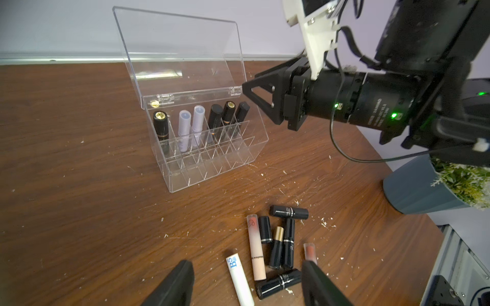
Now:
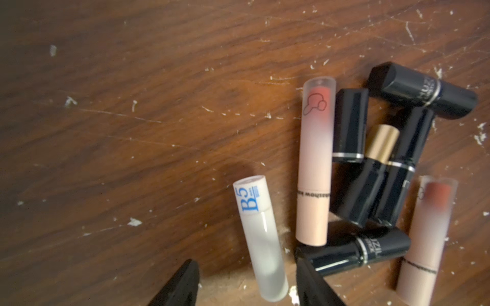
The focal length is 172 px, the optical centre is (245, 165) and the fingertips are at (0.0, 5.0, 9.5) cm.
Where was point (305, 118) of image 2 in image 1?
[249, 228]
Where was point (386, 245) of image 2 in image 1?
[291, 276]
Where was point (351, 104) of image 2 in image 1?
[263, 221]
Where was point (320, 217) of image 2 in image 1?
[261, 266]
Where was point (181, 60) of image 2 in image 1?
[203, 215]
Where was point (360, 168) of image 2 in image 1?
[273, 244]
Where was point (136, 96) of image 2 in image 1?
[188, 230]
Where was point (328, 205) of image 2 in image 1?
[263, 261]
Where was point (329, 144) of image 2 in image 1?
[259, 237]
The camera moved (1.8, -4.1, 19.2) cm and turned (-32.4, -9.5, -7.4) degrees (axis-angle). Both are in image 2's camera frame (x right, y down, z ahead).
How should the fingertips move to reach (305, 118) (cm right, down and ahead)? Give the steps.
In image 1: (249, 228)
Lens distortion: small, but non-square pixels can throw off triangulation
Depth by eye ≈ 10.4 cm
Right of the camera = (x − centre x) × depth ÷ focal length = (305 − 245) × 10.4 ÷ 172 = 3.6 cm
Down from the camera = (y − centre y) × depth ÷ focal length = (118 − 165) × 10.4 ÷ 172 = -2.8 cm
From the fingertips = (right, down, depth) − fingertips = (3.6, -2.8, 10.4) − (0.0, 5.0, 9.5) = (3.6, -7.8, 0.9) cm
Would the fingertips close on that exact spot? no
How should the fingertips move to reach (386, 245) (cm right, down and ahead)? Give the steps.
In image 1: (291, 276)
Lens distortion: small, but non-square pixels can throw off triangulation
Depth by eye ≈ 11.3 cm
Right of the camera ≈ 9.3 cm
Down from the camera ≈ 4.8 cm
From the fingertips = (right, down, depth) − fingertips = (9.3, 4.8, 11.3) − (0.0, 5.0, 9.5) = (9.3, -0.2, 1.8) cm
Would the fingertips close on that exact spot? no
